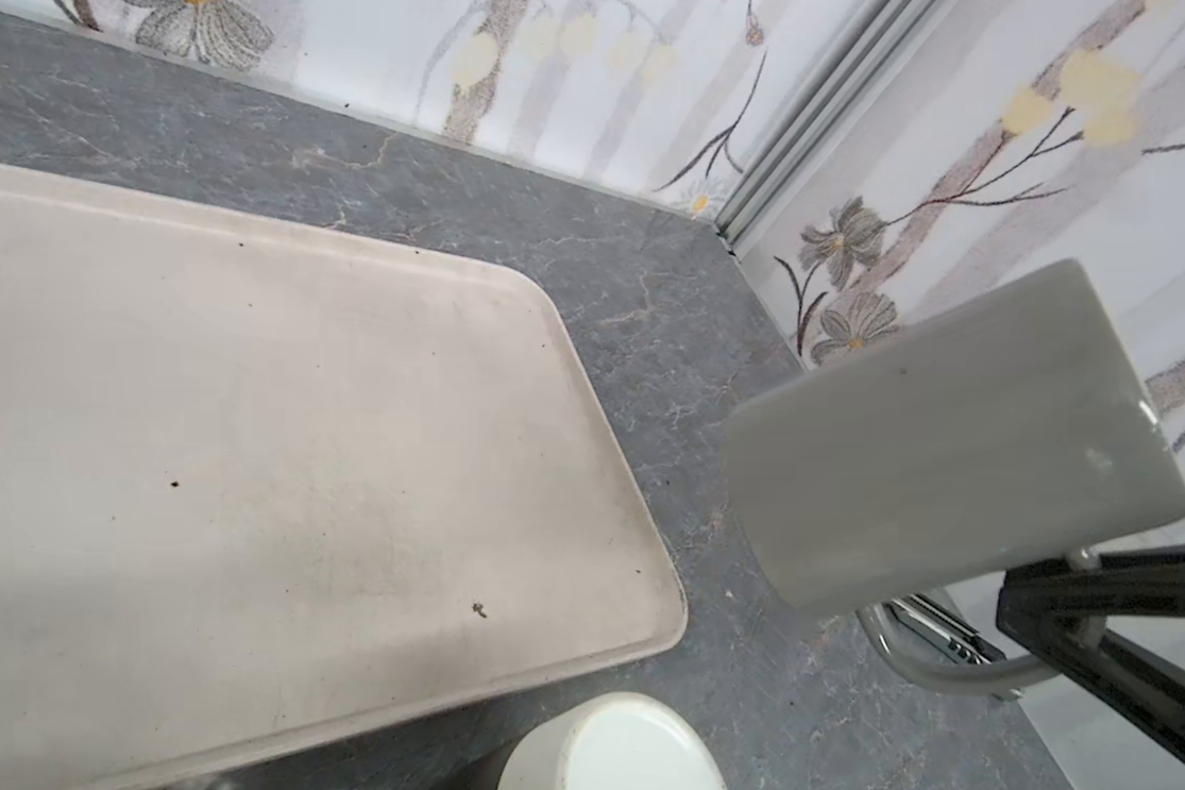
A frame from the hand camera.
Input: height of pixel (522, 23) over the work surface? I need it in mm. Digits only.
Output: 87
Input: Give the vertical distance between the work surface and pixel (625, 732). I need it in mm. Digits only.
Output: 102
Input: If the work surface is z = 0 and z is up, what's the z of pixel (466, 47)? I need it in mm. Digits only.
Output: 54
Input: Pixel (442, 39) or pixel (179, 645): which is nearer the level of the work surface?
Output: pixel (179, 645)
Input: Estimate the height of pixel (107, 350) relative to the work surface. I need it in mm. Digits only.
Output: 0
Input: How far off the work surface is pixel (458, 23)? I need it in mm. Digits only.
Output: 68
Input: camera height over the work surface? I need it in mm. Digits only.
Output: 282
